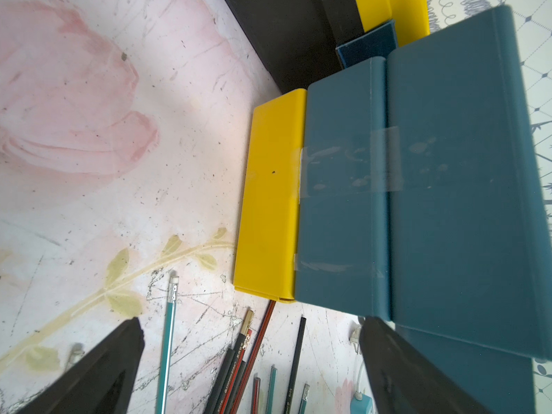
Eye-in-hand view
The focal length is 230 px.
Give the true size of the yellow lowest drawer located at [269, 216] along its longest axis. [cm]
20.2 centimetres
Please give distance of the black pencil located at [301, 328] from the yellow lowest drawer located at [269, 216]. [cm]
21.7 centimetres
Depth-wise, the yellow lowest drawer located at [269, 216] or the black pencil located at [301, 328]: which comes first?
The yellow lowest drawer
